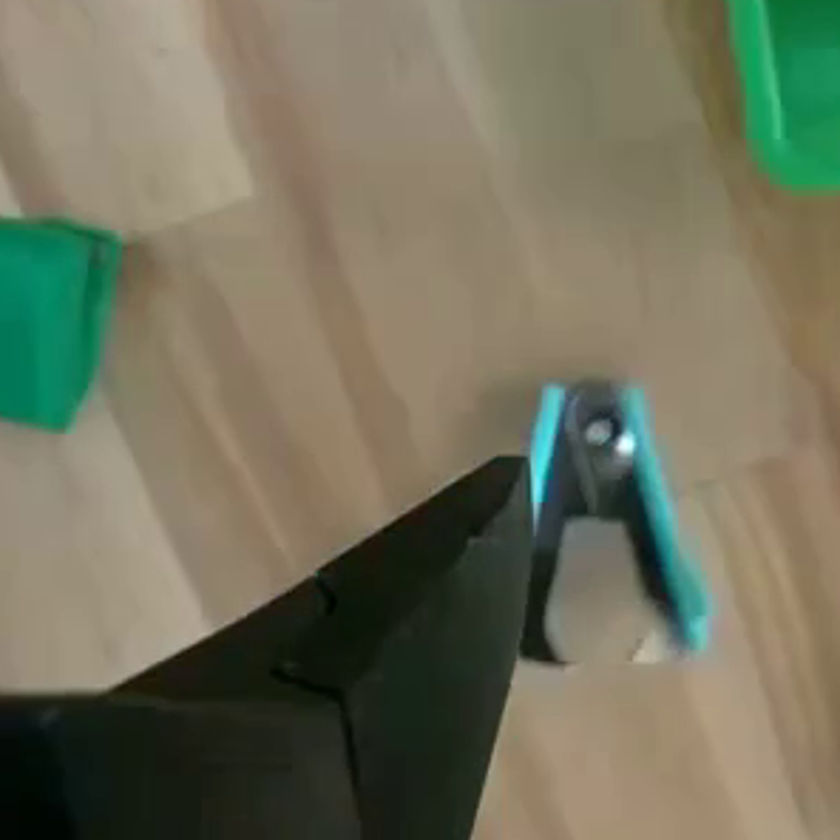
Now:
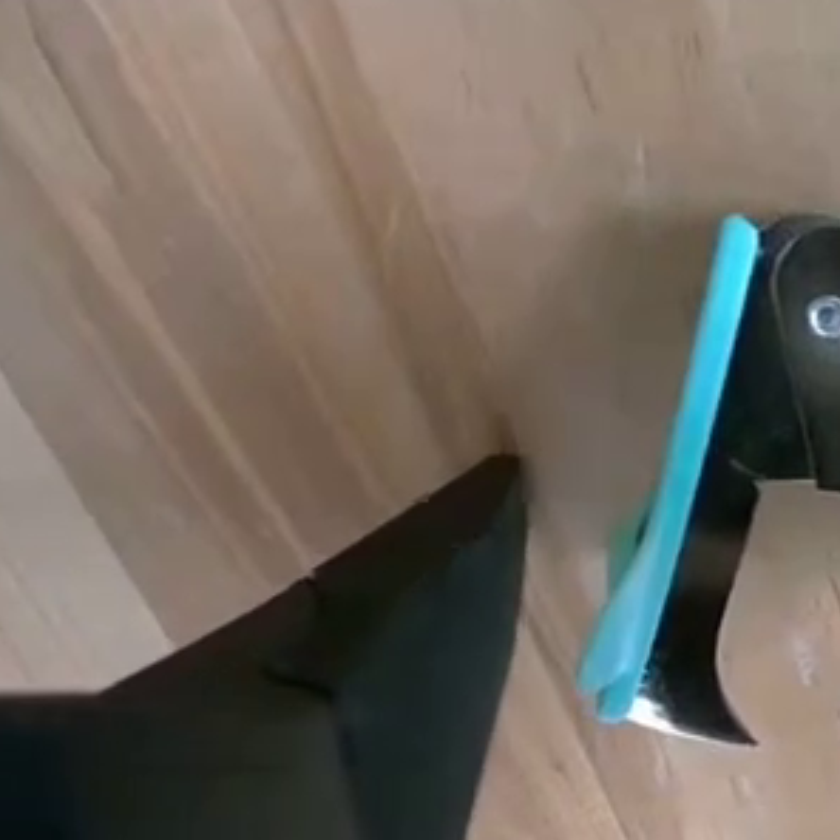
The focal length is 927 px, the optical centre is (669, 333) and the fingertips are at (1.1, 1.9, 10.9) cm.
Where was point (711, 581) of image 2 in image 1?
[543, 575]
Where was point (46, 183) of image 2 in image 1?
[190, 386]
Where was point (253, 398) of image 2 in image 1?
[289, 495]
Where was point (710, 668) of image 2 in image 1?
[540, 620]
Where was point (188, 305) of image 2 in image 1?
[259, 447]
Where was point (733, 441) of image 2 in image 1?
[554, 499]
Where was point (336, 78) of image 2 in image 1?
[346, 325]
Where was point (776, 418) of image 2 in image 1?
[574, 487]
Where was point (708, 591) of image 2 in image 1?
[541, 581]
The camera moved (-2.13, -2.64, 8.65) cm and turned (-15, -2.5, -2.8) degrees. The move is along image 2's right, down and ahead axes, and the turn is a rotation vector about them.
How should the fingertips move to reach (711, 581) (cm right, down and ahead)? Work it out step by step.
Match in image 1: (543, 575)
Lens distortion: small
Without the rotation = (543, 575) rotated by (15, 2.5, 2.8) degrees = (582, 321)
Parallax in y = 321 - 581 = -260 px
Pixels from centre = 321 - 333 = -12 px
Depth = (focal length * move down - pixels from centre * move ahead) / parallax = (927 * (-2.64) - (-12) * 8.65) / (-260) = (-2447.28 - (-103.8)) / (-260) = -2343.48 / (-260) = 9.0 cm
Right of the camera = (x - centre x) * depth / focal length = (711 - 669) * 9.0 / 927 = 0.4 cm
Down from the camera = (y - centre y) * depth / focal length = (581 - 333) * 9.0 / 927 = 2.4 cm
From the fingertips = (right, down, depth) - fingertips = (0.4, 2.4, 9.0) - (1.1, 1.9, 10.9) = (-0.7, 0.5, -1.9) cm
Between the fingers? yes
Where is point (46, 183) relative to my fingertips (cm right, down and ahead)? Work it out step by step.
Match in image 1: (190, 386)
Lens distortion: small
Without the rotation = (190, 386) rotated by (15, 2.5, 2.8) degrees = (234, 119)
Parallax in x = 234 - 46 = 188 px
Pixels from centre = 234 - 669 = -435 px
Depth = (focal length * move right - pixels from centre * move ahead) / parallax = (927 * (-2.13) - (-435) * 8.65) / 188 = (-1974.51 - (-3762.75)) / 188 = 1788.24 / 188 = 9.5 cm
Right of the camera = (x - centre x) * depth / focal length = (46 - 669) * 9.5 / 927 = -6.4 cm
Down from the camera = (y - centre y) * depth / focal length = (183 - 333) * 9.5 / 927 = -1.5 cm
From the fingertips = (right, down, depth) - fingertips = (-6.4, -1.5, 9.5) - (1.1, 1.9, 10.9) = (-7.5, -3.4, -1.4) cm
Between the fingers? no
